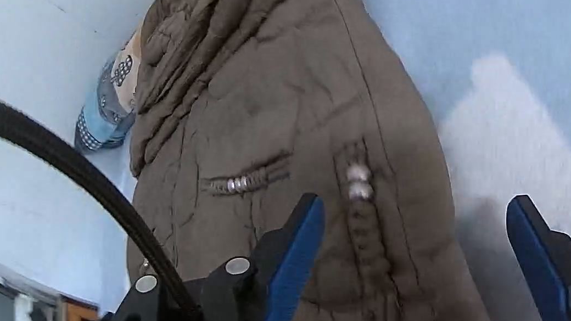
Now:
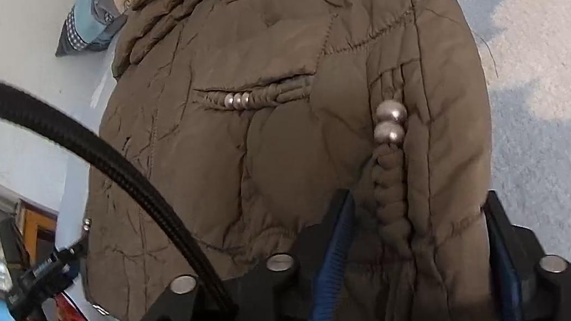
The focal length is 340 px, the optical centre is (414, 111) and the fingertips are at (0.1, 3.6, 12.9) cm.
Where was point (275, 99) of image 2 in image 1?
[266, 179]
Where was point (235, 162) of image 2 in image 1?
[245, 238]
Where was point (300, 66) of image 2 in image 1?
[280, 148]
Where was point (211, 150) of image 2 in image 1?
[224, 231]
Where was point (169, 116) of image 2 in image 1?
[185, 205]
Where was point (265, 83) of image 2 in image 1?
[256, 167]
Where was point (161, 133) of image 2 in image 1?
[180, 221]
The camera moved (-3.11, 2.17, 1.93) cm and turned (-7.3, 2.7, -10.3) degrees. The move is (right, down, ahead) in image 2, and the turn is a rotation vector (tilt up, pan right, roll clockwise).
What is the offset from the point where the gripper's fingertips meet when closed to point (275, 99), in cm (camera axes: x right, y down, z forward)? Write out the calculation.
In image 1: (266, 179)
Lens distortion: too large to triangulate
Depth by eye ~ 16.6 cm
Right of the camera ~ -7.2 cm
Down from the camera ~ -0.6 cm
Offset = (right, down, depth) - fingertips = (-7.2, -0.6, 16.6) - (0.1, 3.6, 12.9) = (-7.3, -4.2, 3.7) cm
If I closed now, would that point be between the fingertips? no
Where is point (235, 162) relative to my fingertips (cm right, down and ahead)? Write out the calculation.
In image 1: (245, 238)
Lens distortion: too large to triangulate
Depth by eye ~ 16.6 cm
Right of the camera ~ -9.8 cm
Down from the camera ~ 2.8 cm
Offset = (right, down, depth) - fingertips = (-9.8, 2.8, 16.6) - (0.1, 3.6, 12.9) = (-9.9, -0.8, 3.7) cm
If I closed now, would that point be between the fingertips? no
